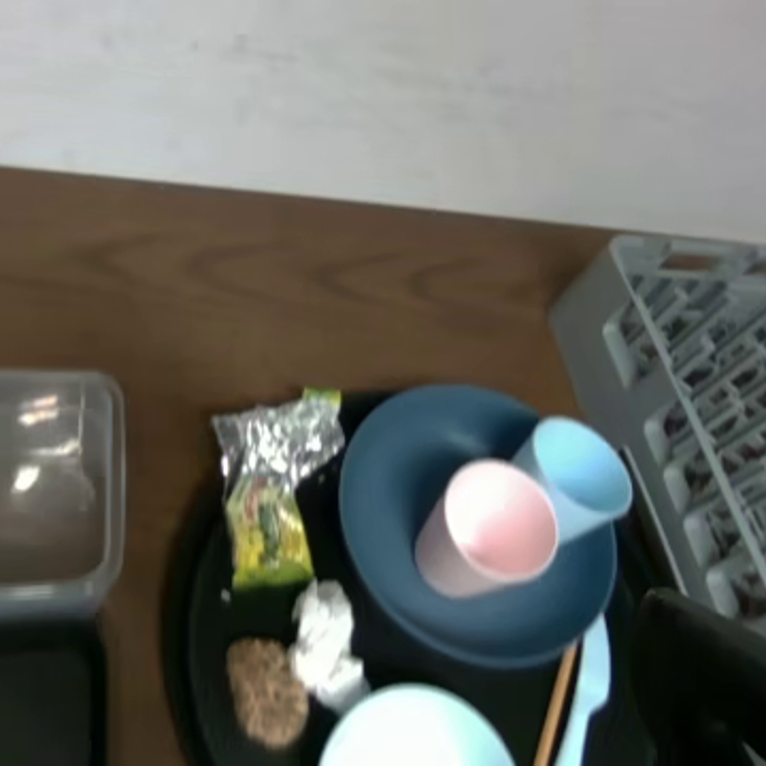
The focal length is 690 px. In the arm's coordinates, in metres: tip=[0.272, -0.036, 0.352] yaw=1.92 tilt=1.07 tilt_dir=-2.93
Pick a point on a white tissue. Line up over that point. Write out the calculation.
White tissue: at (326, 669)
Spot straight below the gripper: below the picture
Gap right in the picture ≈ 0.091 m
Gap up in the picture ≈ 0.065 m
Picture right, in the arm's axes = (cos(yaw), sin(yaw)) = (cos(1.92), sin(1.92)) = (-0.342, 0.940)
Picture up, in the arm's axes = (-sin(yaw), cos(yaw)) = (-0.940, -0.342)
Move = gap right * picture right + gap up * picture up = 0.091 * (-0.342, 0.940) + 0.065 * (-0.940, -0.342) = (-0.092, 0.063) m
Goal = tip + move = (0.272, -0.036) + (-0.092, 0.063) = (0.180, 0.027) m
Distance to move = sqrt((-0.092)^2 + 0.063^2) = 0.112 m
Lined up already (within 0.02 m)? 0.112 >= 0.02, so no
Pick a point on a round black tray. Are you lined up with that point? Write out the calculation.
Round black tray: at (211, 615)
Spot straight below the gripper: below the picture
Gap right in the picture ≈ 0.025 m
Gap up in the picture ≈ 0.101 m
Picture right, in the arm's axes = (cos(yaw), sin(yaw)) = (cos(1.92), sin(1.92)) = (-0.342, 0.940)
Picture up, in the arm's axes = (-sin(yaw), cos(yaw)) = (-0.940, -0.342)
Move = gap right * picture right + gap up * picture up = 0.025 * (-0.342, 0.940) + 0.101 * (-0.940, -0.342) = (-0.103, -0.011) m
Goal = tip + move = (0.272, -0.036) + (-0.103, -0.011) = (0.169, -0.047) m
Distance to move = sqrt((-0.103)^2 + (-0.011)^2) = 0.104 m
Lined up (within 0.02 m)? 0.104 >= 0.02, so no
